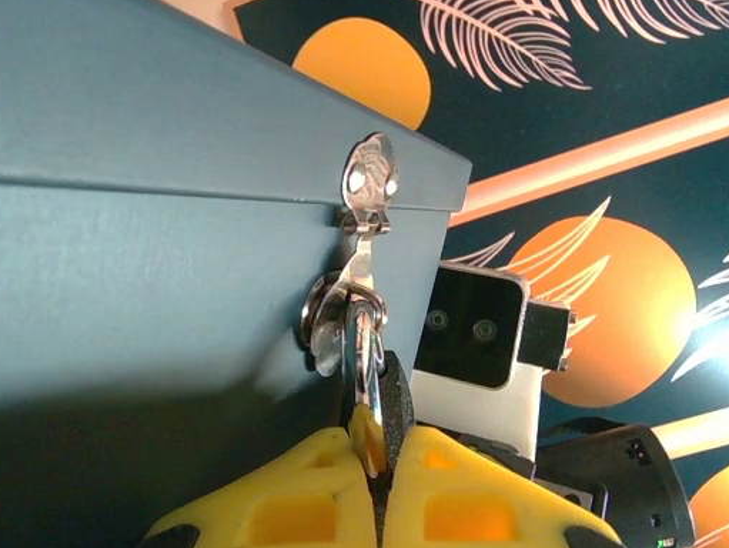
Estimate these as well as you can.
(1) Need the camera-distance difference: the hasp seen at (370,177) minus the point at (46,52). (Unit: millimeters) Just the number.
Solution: 58
